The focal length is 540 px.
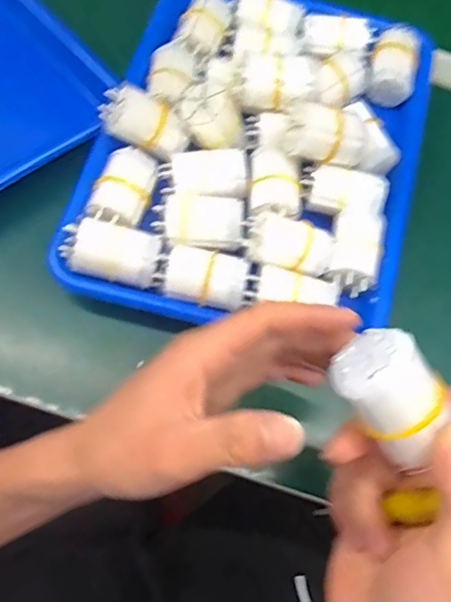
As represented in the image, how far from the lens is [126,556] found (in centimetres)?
48.8

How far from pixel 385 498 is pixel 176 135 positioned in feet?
0.986

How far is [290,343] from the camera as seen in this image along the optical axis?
11.22 inches

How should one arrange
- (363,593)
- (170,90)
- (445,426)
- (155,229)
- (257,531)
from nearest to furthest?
(445,426)
(363,593)
(155,229)
(170,90)
(257,531)

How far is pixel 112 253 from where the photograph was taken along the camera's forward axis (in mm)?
383

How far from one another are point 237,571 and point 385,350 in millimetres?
339

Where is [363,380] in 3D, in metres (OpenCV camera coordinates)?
(0.057, 0.033, 0.215)

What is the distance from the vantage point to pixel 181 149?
16.77 inches

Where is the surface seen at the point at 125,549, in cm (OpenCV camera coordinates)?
(-9.1, 22.8, 49.2)

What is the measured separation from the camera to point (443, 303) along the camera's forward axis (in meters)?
0.420

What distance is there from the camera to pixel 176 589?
467 mm

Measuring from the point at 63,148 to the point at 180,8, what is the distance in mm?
168

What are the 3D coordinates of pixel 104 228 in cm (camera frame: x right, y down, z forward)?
(-8.3, -5.0, 38.9)

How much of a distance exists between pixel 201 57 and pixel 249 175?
126mm

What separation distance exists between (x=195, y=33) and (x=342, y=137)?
0.171m

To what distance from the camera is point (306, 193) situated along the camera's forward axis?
42.2 centimetres

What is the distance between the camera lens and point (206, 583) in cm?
46.8

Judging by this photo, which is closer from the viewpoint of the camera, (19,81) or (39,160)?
(39,160)

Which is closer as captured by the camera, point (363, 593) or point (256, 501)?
point (363, 593)

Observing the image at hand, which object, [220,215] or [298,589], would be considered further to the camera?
[298,589]

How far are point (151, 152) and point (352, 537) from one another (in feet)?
1.005

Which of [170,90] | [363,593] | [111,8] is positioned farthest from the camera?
[111,8]

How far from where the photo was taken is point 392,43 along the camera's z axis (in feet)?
1.513
